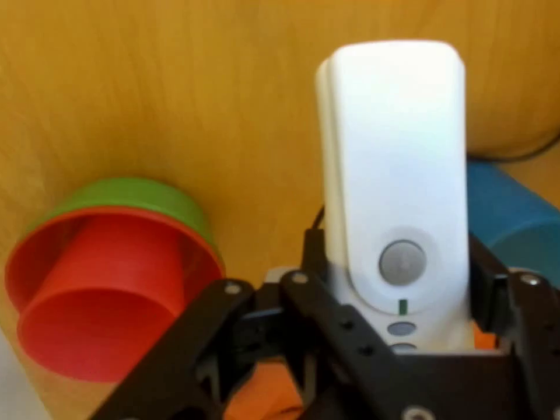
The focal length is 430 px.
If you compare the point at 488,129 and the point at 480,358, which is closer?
the point at 480,358

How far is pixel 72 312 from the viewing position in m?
0.24

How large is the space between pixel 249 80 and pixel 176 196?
3.37 inches

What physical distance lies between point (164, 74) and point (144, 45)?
0.02 metres

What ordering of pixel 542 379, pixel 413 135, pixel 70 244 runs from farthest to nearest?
pixel 70 244 → pixel 413 135 → pixel 542 379

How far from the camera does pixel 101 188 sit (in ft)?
0.85

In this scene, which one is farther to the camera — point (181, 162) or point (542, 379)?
point (181, 162)

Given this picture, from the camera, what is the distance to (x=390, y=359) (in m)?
0.08

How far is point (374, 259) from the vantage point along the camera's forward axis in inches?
5.40

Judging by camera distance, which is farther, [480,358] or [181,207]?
[181,207]

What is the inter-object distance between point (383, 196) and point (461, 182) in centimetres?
2.6

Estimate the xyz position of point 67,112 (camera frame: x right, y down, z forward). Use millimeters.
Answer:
(-120, -55, 252)

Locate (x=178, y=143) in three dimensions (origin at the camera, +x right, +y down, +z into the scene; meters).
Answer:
(-0.063, -0.041, 0.273)

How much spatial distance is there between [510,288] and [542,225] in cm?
17.5

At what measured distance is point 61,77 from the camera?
0.789ft

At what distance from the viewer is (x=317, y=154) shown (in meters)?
0.29

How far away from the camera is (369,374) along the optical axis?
0.08m

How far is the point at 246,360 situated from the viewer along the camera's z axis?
11.7 centimetres

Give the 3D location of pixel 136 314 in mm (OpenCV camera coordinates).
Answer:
(-85, 62, 260)

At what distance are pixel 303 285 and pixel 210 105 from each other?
0.17m

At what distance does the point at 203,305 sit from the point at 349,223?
0.05 m

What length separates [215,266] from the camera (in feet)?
0.89

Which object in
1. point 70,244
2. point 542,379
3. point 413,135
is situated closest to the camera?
point 542,379
